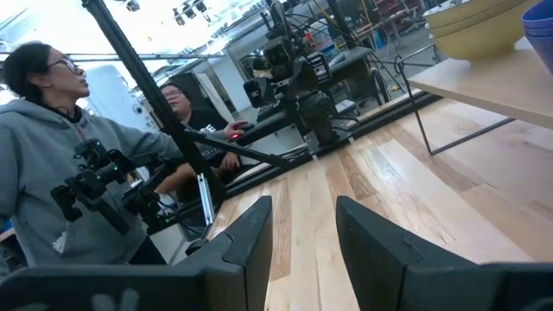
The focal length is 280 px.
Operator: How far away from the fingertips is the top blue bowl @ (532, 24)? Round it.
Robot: roughly 24 centimetres
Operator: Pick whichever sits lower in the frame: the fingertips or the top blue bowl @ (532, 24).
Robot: the fingertips
